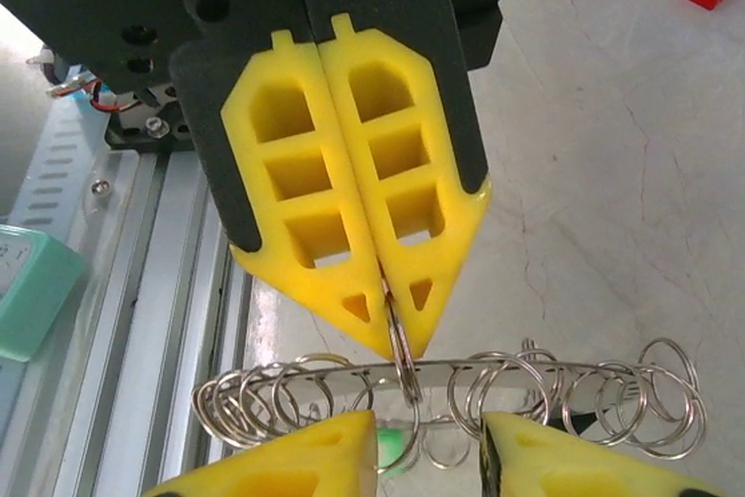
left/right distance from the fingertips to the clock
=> left by 19.1cm
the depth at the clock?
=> approx. 25.8cm
